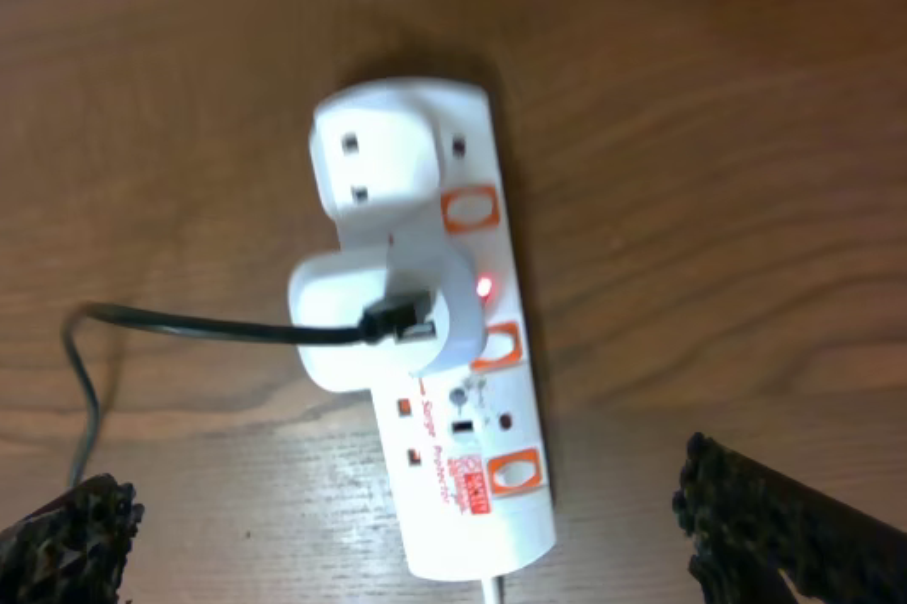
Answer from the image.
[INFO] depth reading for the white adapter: 20 centimeters
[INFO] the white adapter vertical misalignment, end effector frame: 4 centimeters up
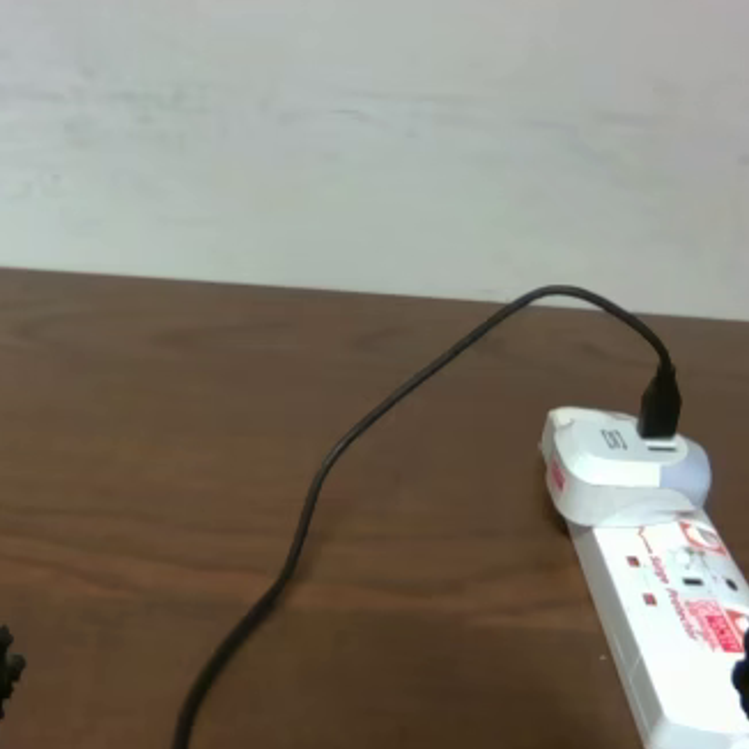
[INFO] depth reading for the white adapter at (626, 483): 33 centimeters
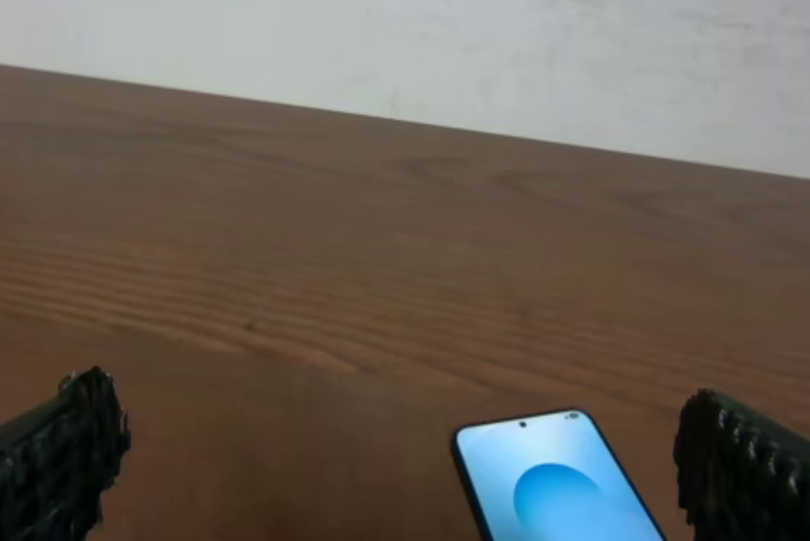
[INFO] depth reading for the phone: 26 centimeters
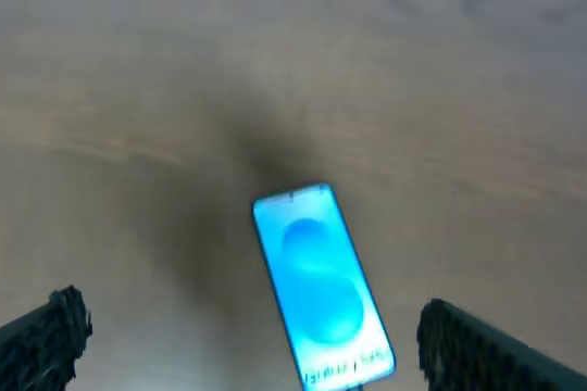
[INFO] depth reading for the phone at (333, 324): 27 centimeters
